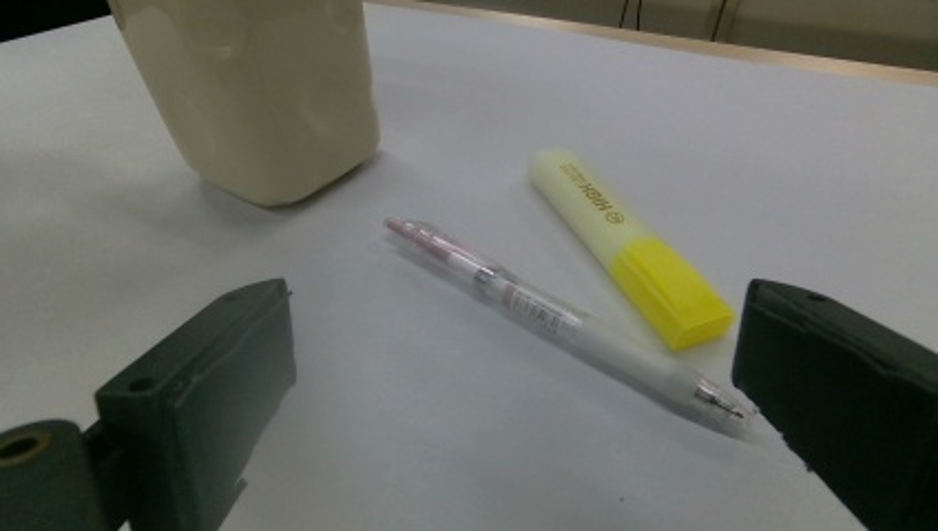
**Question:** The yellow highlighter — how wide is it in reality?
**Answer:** Just about 21mm.

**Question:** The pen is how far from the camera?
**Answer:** The pen sits about 147mm away.

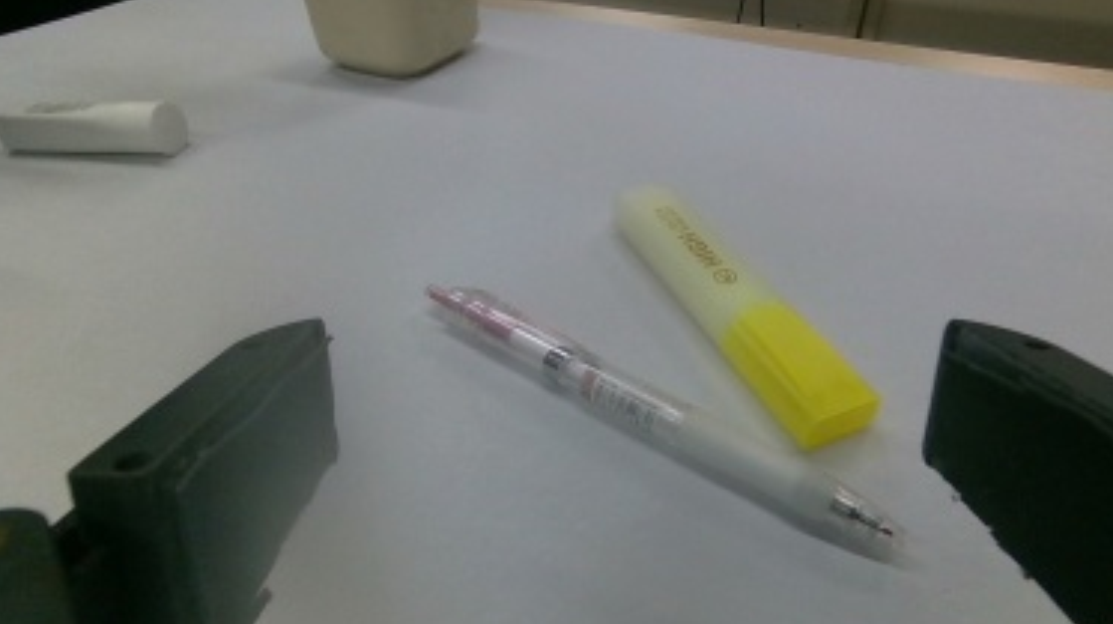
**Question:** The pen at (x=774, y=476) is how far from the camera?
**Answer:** The pen at (x=774, y=476) sits about 153mm away.

